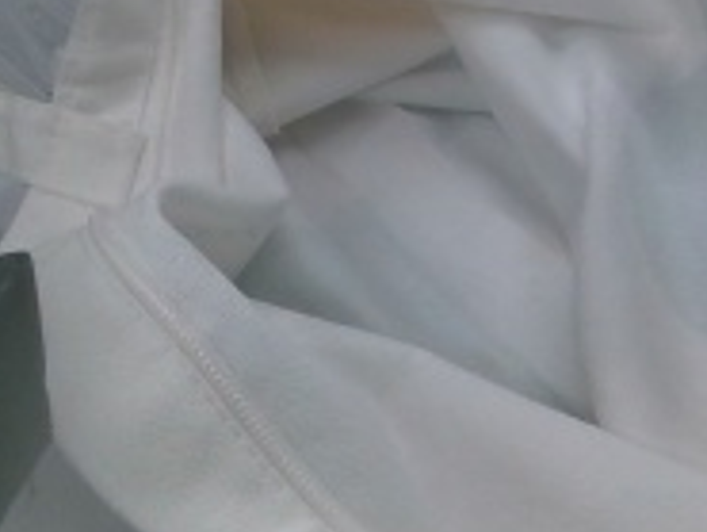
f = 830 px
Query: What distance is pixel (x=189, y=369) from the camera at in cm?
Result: 15.5 cm.
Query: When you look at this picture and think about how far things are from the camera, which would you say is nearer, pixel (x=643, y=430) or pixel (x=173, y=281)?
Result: It looks like pixel (x=173, y=281) is nearer.
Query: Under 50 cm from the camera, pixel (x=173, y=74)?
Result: yes
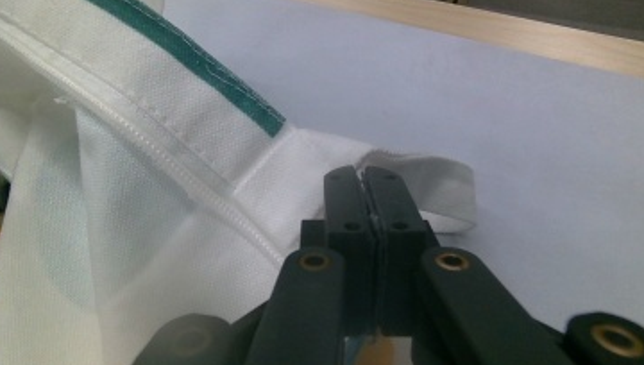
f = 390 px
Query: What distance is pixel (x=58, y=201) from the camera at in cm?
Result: 15.5 cm.
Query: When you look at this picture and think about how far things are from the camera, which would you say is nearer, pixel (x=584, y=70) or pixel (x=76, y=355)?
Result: It looks like pixel (x=76, y=355) is nearer.
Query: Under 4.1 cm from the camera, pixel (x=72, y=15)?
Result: no
